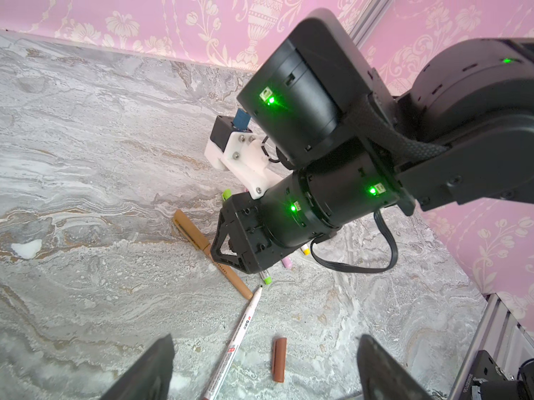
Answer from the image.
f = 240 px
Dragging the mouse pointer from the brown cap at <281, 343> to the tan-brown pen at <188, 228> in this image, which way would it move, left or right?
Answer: left
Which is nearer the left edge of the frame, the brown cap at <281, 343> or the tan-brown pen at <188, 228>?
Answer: the tan-brown pen
